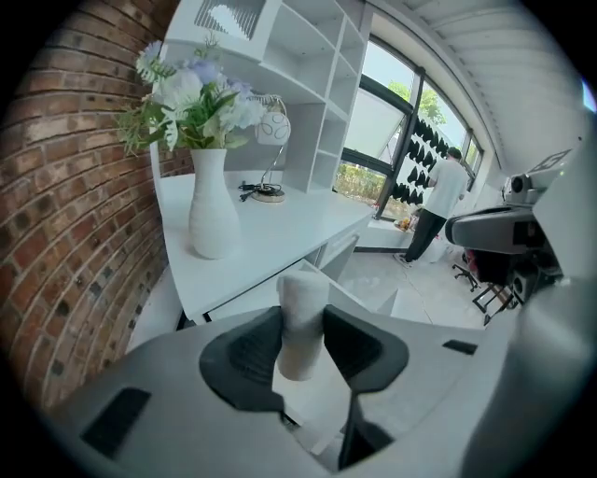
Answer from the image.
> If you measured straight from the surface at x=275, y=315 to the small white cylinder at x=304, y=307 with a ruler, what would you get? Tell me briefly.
~0.8 in
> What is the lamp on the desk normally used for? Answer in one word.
Lighting
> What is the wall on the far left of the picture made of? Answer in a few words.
Reddish-brown bricks
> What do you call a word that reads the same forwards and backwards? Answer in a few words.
A palindrome
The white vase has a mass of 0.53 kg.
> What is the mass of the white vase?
The white vase has a mass of 0.53 kg.
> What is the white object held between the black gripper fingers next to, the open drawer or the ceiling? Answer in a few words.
The open drawer
